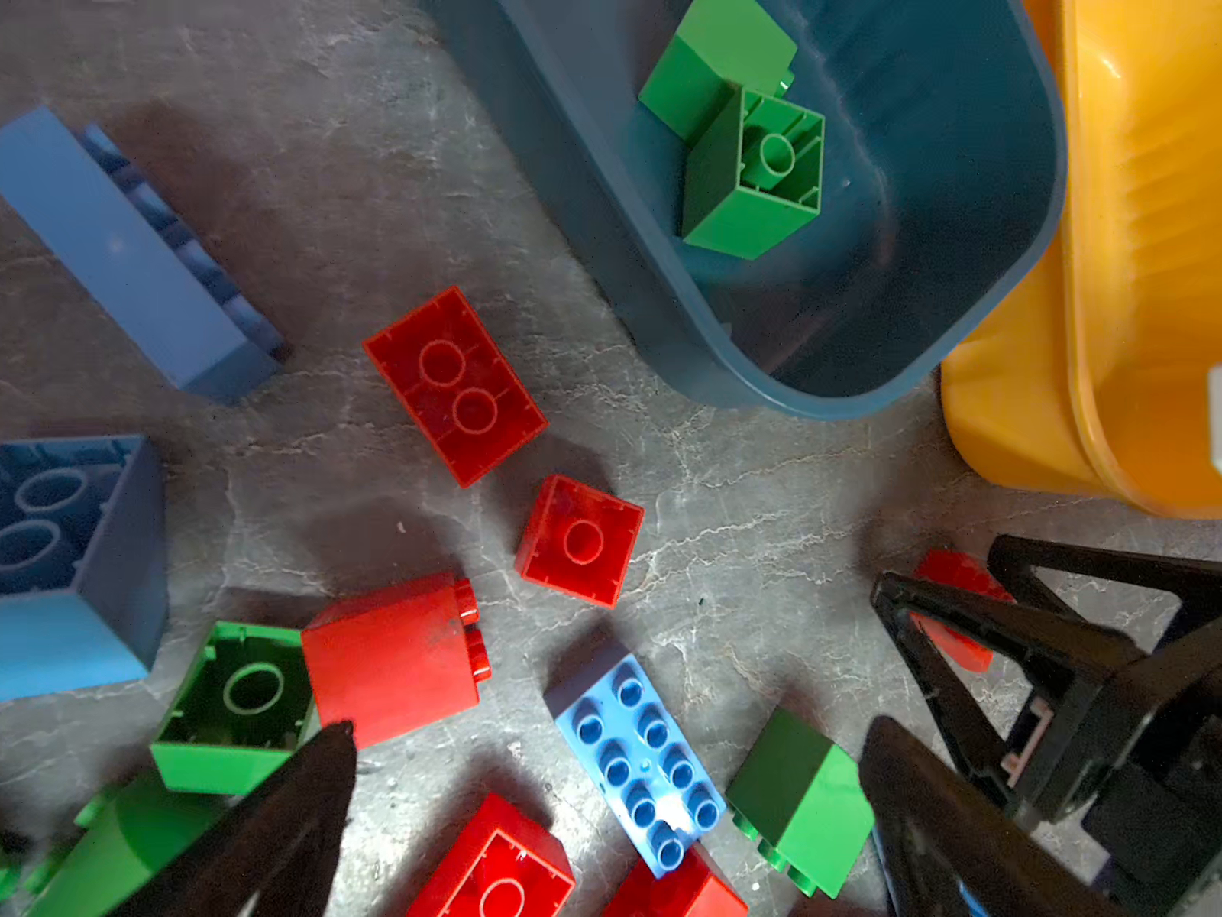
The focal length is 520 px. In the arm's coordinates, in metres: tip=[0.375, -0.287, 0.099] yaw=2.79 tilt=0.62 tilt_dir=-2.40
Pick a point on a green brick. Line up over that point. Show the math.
Green brick: pixel (794, 797)
Where the gripper would land: (523, 633)
Gap right in the image: about 0.090 m
Gap up in the image: about -0.052 m
Image right, in the arm's axes = (cos(yaw), sin(yaw)) = (cos(2.79), sin(2.79)) = (-0.939, 0.344)
Image up, in the arm's axes = (-sin(yaw), cos(yaw)) = (-0.344, -0.939)
Move = gap right * image right + gap up * image up = 0.090 * (-0.939, 0.344) + (-0.052) * (-0.344, -0.939) = (-0.067, 0.080) m
Target = tip + move = (0.375, -0.287) + (-0.067, 0.080) = (0.308, -0.207) m
Length of the move = sqrt((-0.067)^2 + 0.080^2) = 0.104 m
Lined up before the move (within 0.02 m)? 0.104 >= 0.02, so no
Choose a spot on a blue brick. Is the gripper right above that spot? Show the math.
Blue brick: pixel (616, 724)
Where the gripper would land: (523, 633)
Gap right in the image: about 0.027 m
Gap up in the image: about -0.025 m
Image right, in the arm's axes = (cos(yaw), sin(yaw)) = (cos(2.79), sin(2.79)) = (-0.939, 0.344)
Image up, in the arm's axes = (-sin(yaw), cos(yaw)) = (-0.344, -0.939)
Move = gap right * image right + gap up * image up = 0.027 * (-0.939, 0.344) + (-0.025) * (-0.344, -0.939) = (-0.017, 0.033) m
Target = tip + move = (0.375, -0.287) + (-0.017, 0.033) = (0.358, -0.254) m
Length of the move = sqrt((-0.017)^2 + 0.033^2) = 0.037 m
Lined up (within 0.02 m)? 0.037 >= 0.02, so no
